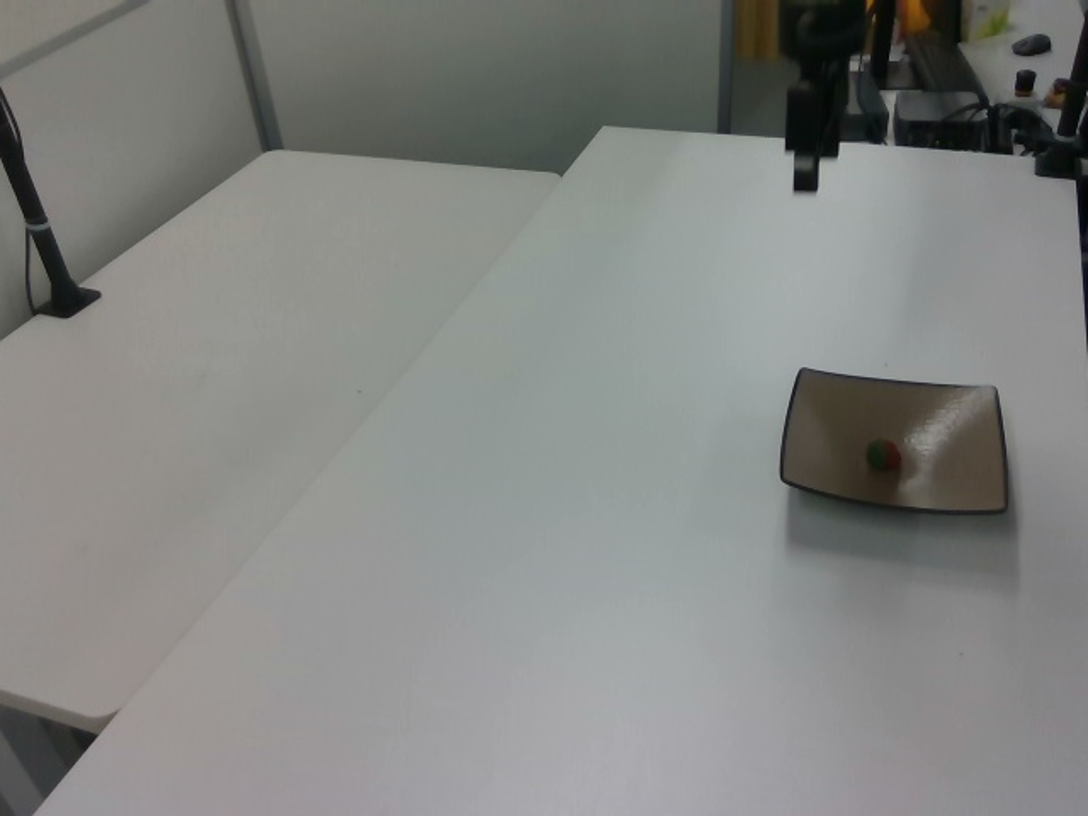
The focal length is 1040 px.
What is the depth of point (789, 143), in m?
0.908
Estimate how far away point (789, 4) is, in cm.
89.9
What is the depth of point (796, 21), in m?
0.891
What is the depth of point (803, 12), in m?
0.882
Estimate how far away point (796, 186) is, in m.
0.944
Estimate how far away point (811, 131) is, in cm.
89.5
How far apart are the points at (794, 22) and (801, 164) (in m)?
0.120
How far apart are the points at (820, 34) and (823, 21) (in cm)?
1.1
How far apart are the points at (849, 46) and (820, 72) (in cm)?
3.1
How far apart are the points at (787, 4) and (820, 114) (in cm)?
10.0
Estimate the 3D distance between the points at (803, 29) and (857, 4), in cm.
4.8
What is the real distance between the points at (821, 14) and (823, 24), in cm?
0.8
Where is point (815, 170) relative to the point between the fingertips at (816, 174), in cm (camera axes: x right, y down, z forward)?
-1.5, 0.9, -5.1
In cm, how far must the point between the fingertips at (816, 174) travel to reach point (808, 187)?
5.6
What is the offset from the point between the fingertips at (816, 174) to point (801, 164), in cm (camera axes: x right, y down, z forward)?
-2.8, 0.3, -5.4
